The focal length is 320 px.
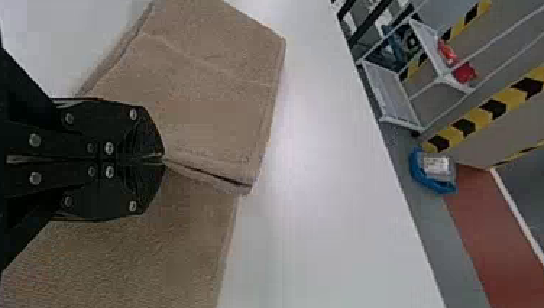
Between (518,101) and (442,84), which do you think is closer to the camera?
(518,101)

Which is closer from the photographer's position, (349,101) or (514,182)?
(349,101)

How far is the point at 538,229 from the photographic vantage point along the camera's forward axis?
2.468 meters

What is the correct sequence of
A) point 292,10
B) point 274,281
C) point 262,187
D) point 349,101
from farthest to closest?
point 292,10, point 349,101, point 262,187, point 274,281

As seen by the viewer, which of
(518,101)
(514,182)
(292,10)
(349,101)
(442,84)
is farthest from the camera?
(514,182)

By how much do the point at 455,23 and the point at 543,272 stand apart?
182.1 centimetres

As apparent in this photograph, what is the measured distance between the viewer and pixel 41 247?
203 millimetres

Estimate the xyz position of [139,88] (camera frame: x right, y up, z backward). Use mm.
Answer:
(-126, 62, -297)

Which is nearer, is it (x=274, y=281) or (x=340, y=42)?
(x=274, y=281)

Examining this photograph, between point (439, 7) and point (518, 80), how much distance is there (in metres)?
0.908

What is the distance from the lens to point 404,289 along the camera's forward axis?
1.133 ft

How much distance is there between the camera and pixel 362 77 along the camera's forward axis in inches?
91.29

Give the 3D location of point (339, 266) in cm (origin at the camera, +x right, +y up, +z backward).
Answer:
(6.9, -11.5, -31.9)

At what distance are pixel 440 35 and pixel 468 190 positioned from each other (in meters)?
1.146

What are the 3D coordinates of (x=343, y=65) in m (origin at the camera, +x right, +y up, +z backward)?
(0.124, 0.153, -0.548)

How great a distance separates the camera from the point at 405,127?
2270mm

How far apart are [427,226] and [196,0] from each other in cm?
179.0

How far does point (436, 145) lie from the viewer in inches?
85.33

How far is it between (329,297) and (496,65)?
213.3 centimetres

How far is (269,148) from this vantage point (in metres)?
0.360

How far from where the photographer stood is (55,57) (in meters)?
0.289

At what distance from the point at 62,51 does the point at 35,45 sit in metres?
0.021

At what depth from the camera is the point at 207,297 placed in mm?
239
